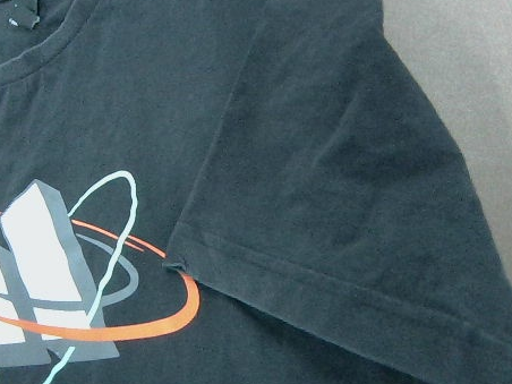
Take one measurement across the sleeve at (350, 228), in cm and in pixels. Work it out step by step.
Physical size ≈ 12.5 cm
Endpoints: (214, 288), (469, 177)
Size in the image = √((469 − 214)² + (288 − 177)²) = 278 px
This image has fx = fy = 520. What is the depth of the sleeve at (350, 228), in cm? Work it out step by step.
Distance from the camera = focal length × physical size / size in the image = 520 × 12.5 / 278 = 23.4 cm
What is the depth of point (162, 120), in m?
0.304
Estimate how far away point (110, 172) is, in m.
0.315
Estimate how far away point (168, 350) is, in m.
0.272
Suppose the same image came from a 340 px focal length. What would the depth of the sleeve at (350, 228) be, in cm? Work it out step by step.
Distance from the camera = focal length × physical size / size in the image = 340 × 12.5 / 278 = 15.3 cm
